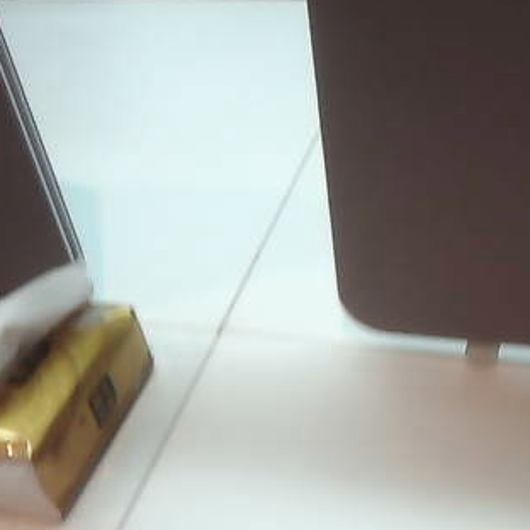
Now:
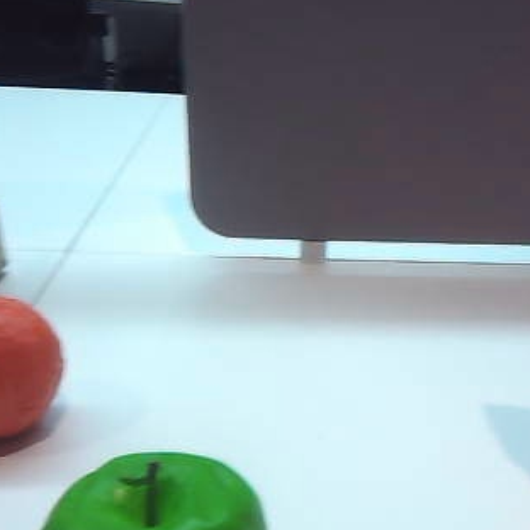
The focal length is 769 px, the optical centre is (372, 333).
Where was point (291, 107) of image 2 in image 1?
[457, 208]
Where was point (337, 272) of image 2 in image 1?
[511, 384]
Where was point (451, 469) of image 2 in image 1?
out of view
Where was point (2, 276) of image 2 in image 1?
[148, 377]
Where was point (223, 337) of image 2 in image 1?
[353, 514]
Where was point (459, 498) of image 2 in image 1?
out of view
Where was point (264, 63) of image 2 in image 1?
[422, 160]
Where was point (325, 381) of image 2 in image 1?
out of view
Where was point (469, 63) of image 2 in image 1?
out of view
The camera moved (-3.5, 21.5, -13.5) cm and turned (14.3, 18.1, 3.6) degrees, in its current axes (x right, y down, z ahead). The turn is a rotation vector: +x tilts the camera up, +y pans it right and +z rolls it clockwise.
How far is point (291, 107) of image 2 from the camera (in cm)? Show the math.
Same point in image 1: (457, 208)
Lens distortion: small
Without the rotation = (457, 208) rotated by (-14.3, -18.1, -3.6) degrees = (209, 405)
Shift in y = 405 - 107 = 298 px
Pixels from centre = 405 - 333 = 72 px
Depth = (focal length * move down - pixels from centre * move ahead) / shift = (769 * 21.5 - 72 * (-13.5)) / 298 = (16533.5 - (-972)) / 298 = 17505.5 / 298 = 58.7 cm
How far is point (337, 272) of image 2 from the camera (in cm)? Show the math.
Same point in image 1: (511, 384)
Lens distortion: small
Without the rotation = (511, 384) rotated by (-14.3, -18.1, -3.6) degrees = (275, 583)
Shift in y = 583 - 272 = 311 px
Pixels from centre = 583 - 333 = 250 px
Depth = (focal length * move down - pixels from centre * move ahead) / shift = (769 * 21.5 - 250 * (-13.5)) / 311 = (16533.5 - (-3375)) / 311 = 19908.5 / 311 = 64.0 cm
